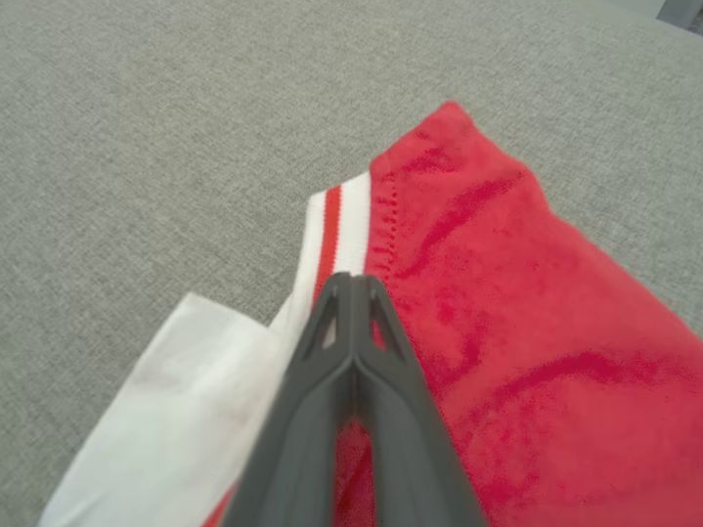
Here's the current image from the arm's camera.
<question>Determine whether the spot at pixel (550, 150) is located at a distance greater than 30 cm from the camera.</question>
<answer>no</answer>
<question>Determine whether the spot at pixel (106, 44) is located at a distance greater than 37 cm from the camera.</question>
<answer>no</answer>
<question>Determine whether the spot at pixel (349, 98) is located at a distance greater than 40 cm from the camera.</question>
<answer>no</answer>
